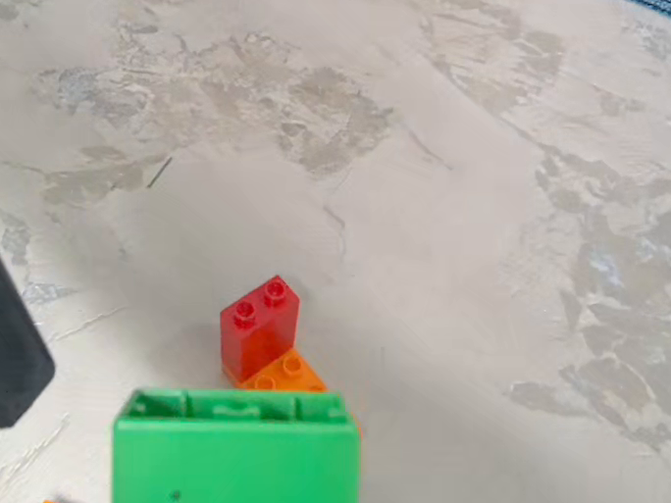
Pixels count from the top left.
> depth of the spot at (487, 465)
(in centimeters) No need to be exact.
Its depth is about 31 cm.
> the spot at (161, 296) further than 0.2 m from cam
Yes
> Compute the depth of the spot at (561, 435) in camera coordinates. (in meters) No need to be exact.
The camera is 0.32 m from the spot at (561, 435).
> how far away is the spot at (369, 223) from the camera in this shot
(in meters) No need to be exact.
Close to 0.38 m.
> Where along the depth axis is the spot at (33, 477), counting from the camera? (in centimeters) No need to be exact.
The depth is 27 cm.
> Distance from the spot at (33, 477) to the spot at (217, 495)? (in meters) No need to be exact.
roughly 0.22 m
